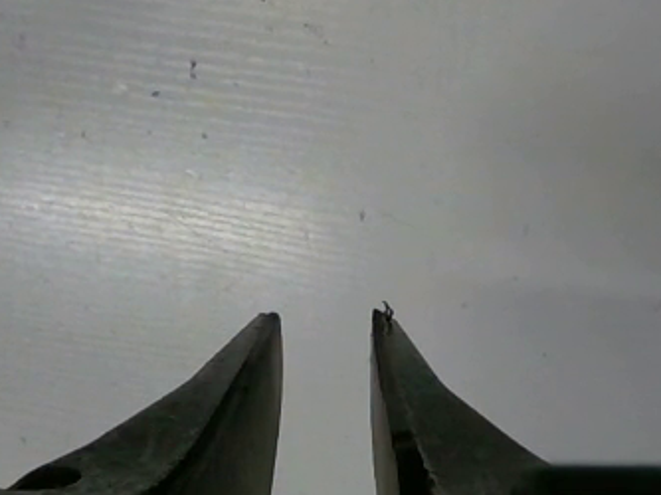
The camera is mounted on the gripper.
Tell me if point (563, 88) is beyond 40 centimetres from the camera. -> Nope
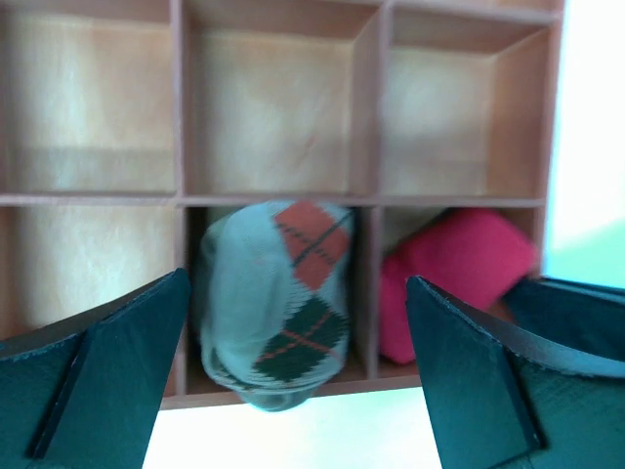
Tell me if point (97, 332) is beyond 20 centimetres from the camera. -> Nope
